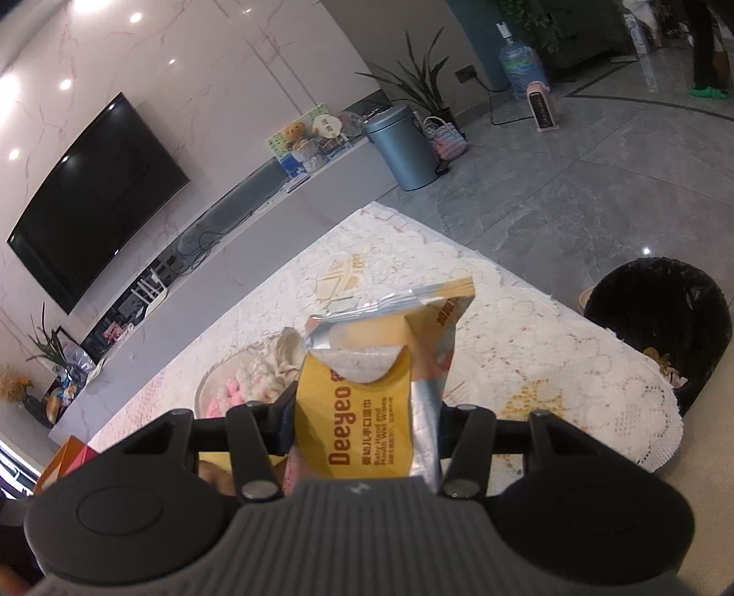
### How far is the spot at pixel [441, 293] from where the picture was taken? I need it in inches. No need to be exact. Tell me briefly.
The spot at pixel [441, 293] has a depth from the camera of 4 in.

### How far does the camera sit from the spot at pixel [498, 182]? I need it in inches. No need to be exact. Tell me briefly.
The camera is separated from the spot at pixel [498, 182] by 50 in.

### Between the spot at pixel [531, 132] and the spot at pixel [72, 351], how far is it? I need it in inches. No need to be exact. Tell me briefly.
Going straight from the spot at pixel [72, 351] to the spot at pixel [531, 132] covers 128 in.

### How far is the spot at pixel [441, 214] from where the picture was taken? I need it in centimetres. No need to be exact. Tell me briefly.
From where the picture was taken, the spot at pixel [441, 214] is about 134 cm away.

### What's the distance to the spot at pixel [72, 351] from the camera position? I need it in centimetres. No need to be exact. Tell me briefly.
The spot at pixel [72, 351] is at a depth of 179 cm.

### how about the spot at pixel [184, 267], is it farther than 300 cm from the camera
Nope.

